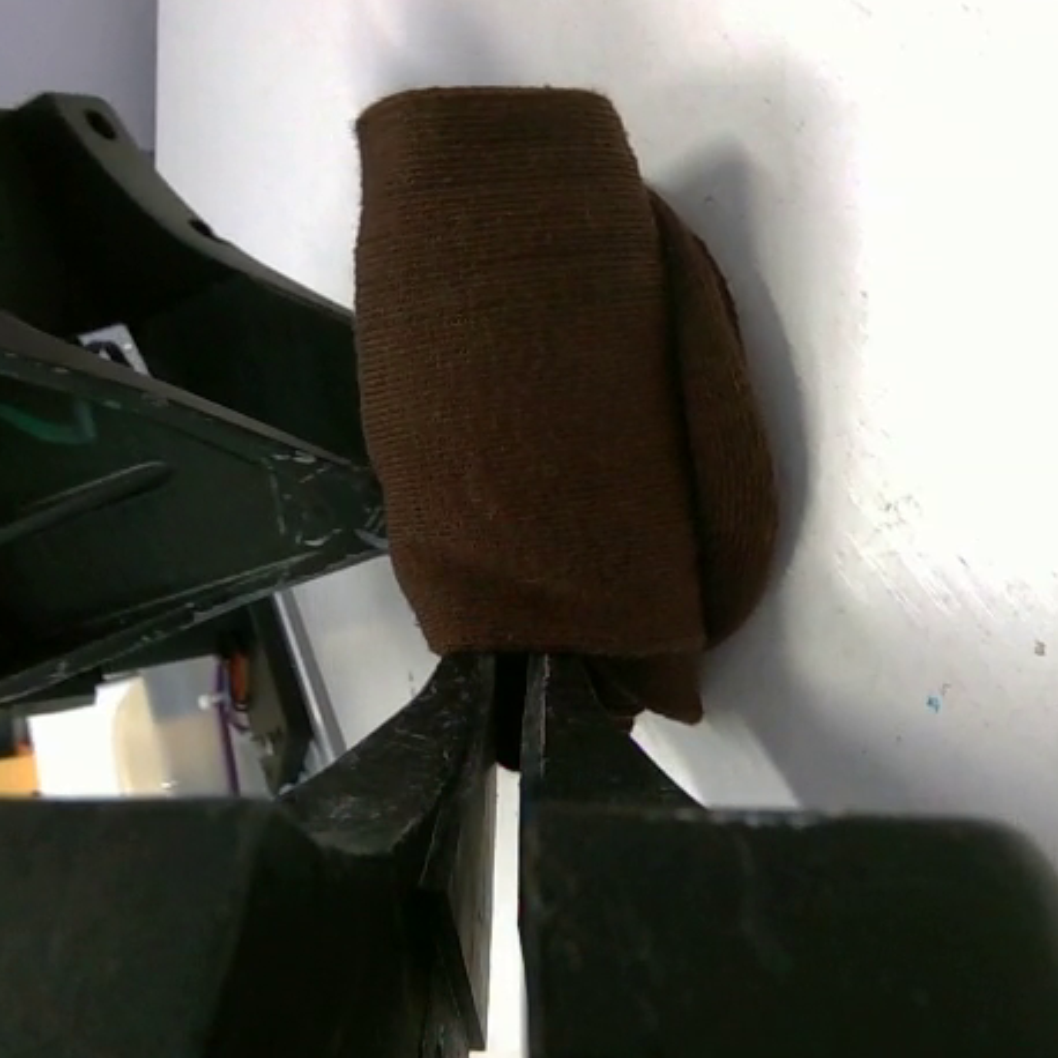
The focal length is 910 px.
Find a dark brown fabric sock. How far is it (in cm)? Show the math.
Location: (564, 430)
Edge pixels: (494, 92), (622, 707)
Apparent size = sqrt((622 - 494)^2 + (707 - 92)^2) = 628 px
Real size ≈ 8.6 cm
Depth = focal length * real size / apparent size = 910 * 8.6 / 628 = 12.5 cm
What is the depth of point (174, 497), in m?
0.14
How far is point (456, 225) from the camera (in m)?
0.11
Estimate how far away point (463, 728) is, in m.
0.10
